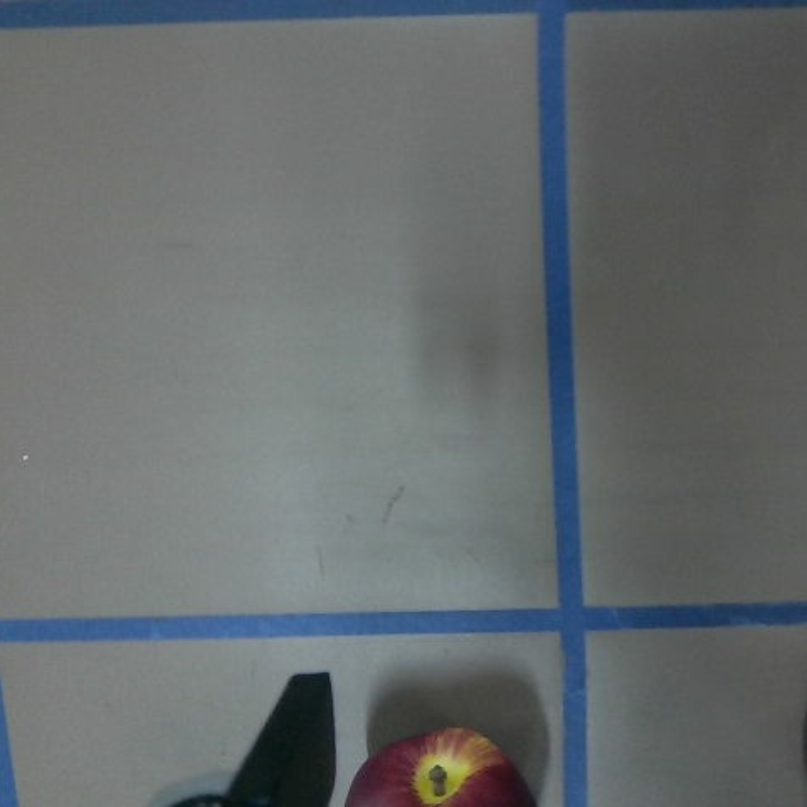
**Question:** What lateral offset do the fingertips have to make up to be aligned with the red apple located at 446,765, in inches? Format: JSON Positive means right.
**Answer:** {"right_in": -1.4}

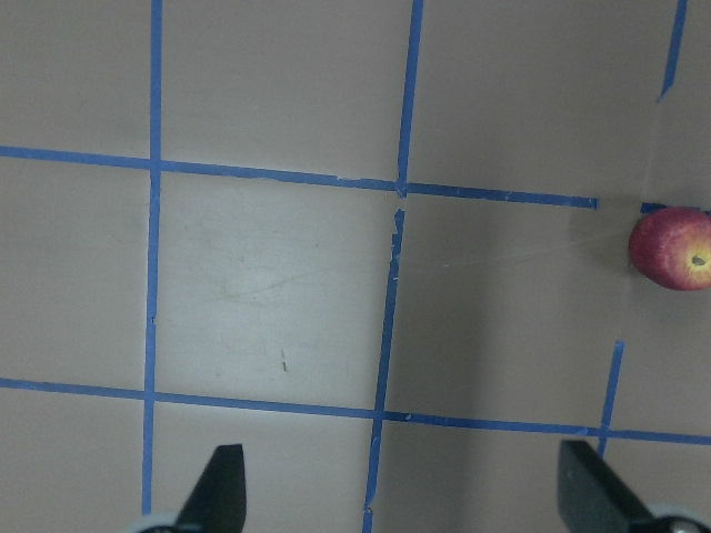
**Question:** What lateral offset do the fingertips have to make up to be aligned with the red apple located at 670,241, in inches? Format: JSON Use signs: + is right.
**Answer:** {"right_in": 10.3}

